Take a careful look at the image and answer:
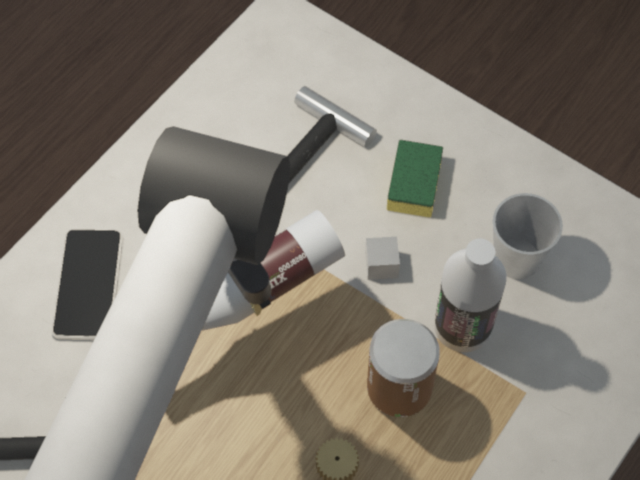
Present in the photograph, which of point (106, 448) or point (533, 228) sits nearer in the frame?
point (106, 448)

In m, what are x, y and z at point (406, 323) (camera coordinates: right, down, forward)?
(0.092, 0.089, 1.299)

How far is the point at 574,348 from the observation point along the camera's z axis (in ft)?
4.607

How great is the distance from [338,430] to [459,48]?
131.9 centimetres

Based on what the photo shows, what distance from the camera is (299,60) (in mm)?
1598

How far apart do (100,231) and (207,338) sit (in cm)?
19.2

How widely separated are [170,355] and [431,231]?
1.952 ft

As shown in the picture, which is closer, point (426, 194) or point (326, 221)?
point (326, 221)

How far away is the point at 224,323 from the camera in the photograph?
130.5cm

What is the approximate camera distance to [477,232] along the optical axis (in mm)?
1476

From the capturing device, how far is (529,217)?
1.431m

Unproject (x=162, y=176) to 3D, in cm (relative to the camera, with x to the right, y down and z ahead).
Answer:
(-13.1, -5.3, 101.7)

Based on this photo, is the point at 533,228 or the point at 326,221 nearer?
the point at 326,221

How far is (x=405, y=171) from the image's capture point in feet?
4.853

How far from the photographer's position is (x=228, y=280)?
129.5 cm

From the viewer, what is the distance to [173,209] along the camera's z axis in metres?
1.011

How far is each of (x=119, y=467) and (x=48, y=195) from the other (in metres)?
1.516
